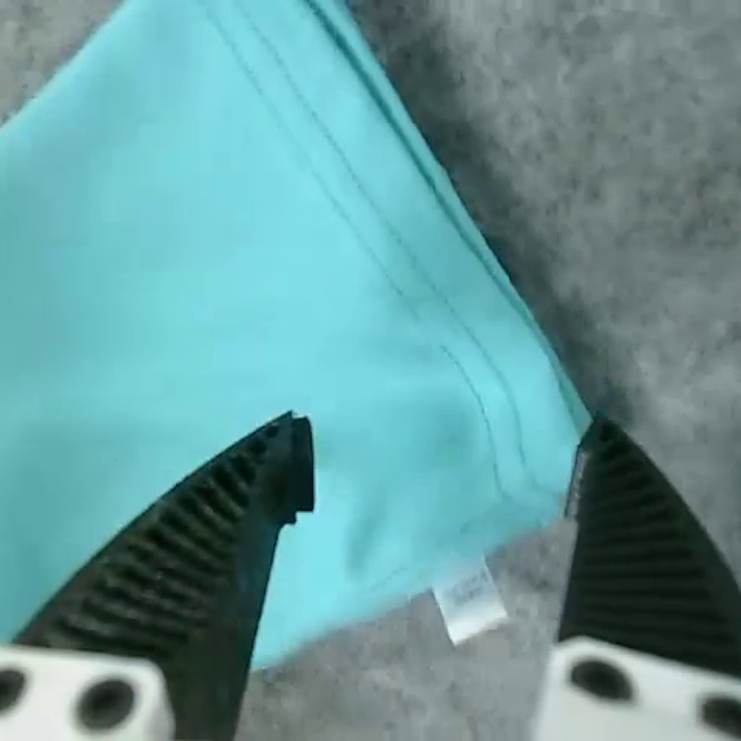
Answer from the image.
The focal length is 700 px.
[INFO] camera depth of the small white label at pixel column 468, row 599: 18.0 cm
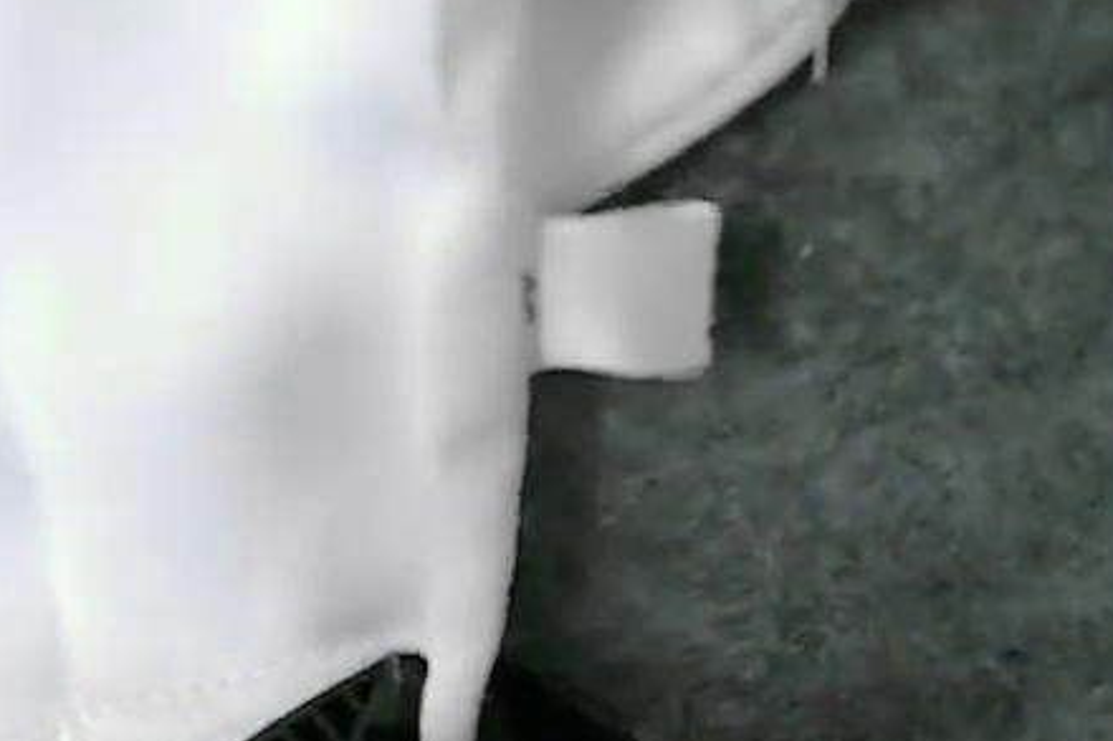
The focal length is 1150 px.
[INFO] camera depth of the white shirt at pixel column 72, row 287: 11.3 cm
